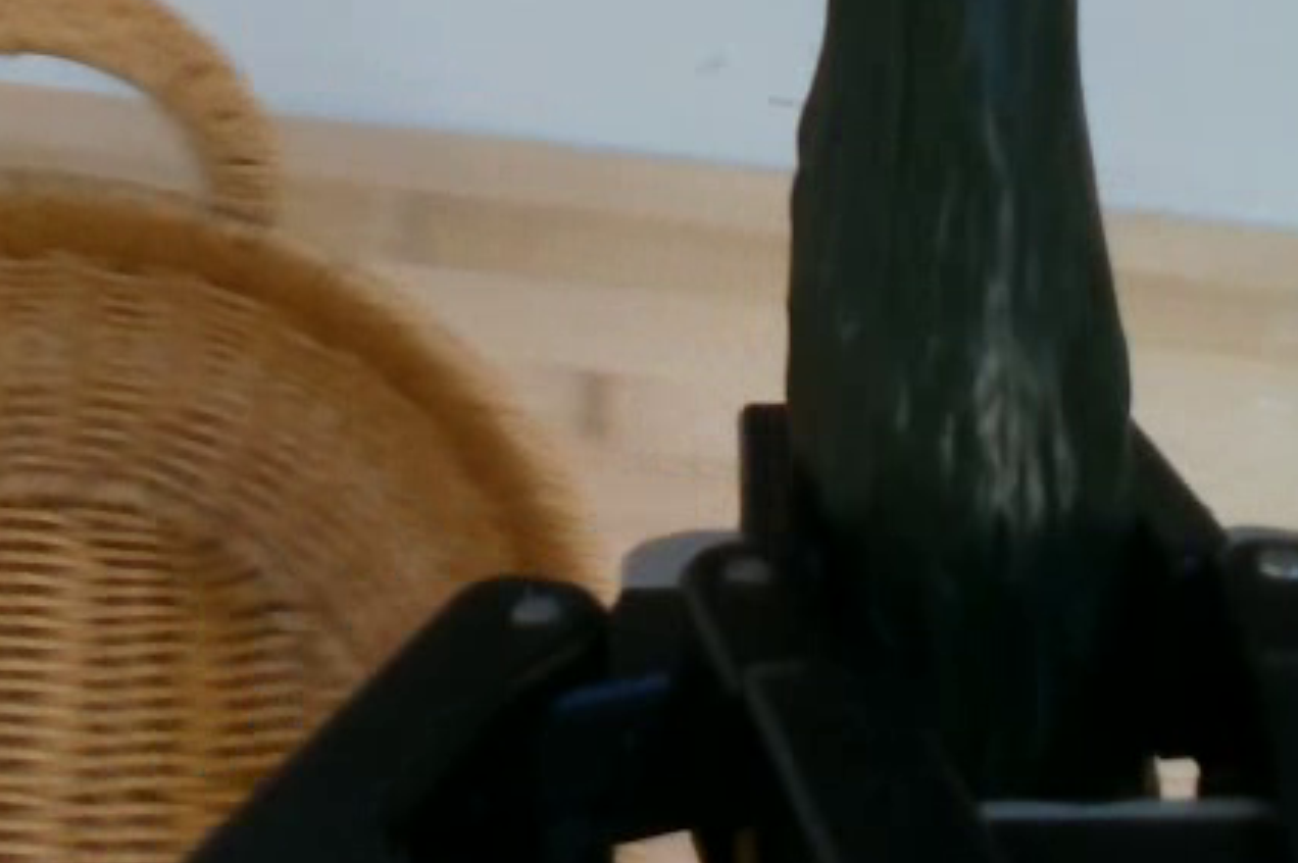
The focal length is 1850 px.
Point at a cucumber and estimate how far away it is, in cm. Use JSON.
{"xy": [956, 157], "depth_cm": 15.1}
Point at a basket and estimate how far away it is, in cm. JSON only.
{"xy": [13, 469], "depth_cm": 44.6}
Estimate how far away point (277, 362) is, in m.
0.436
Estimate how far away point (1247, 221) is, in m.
0.548
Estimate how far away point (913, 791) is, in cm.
10.3
